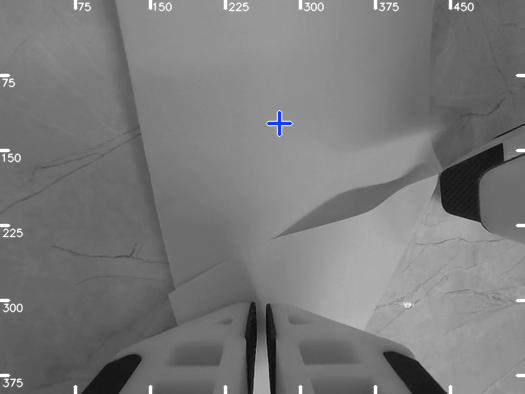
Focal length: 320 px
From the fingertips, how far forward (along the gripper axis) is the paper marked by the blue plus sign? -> The forward offset of the paper marked by the blue plus sign from the gripper's fingertips along the approach axis is 2.0 centimeters.
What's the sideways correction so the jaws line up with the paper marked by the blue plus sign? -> The arm's lateral step to align the jaws with the paper marked by the blue plus sign is 0.5 centimeters to the right.
